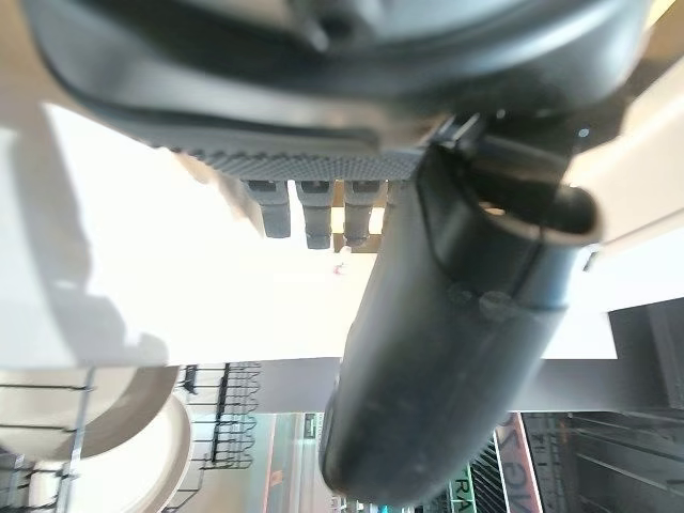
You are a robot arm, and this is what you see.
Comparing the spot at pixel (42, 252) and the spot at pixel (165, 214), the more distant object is the spot at pixel (165, 214).
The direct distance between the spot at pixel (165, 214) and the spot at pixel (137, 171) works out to 2.9 centimeters.
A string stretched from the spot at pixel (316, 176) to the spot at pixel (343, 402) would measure 5.4 centimeters.
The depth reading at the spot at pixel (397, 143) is 5.8 centimeters.
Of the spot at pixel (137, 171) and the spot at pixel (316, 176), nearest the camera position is the spot at pixel (316, 176).
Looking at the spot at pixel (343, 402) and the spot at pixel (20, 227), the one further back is the spot at pixel (20, 227).
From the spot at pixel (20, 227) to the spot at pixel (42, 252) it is 1.0 centimeters.
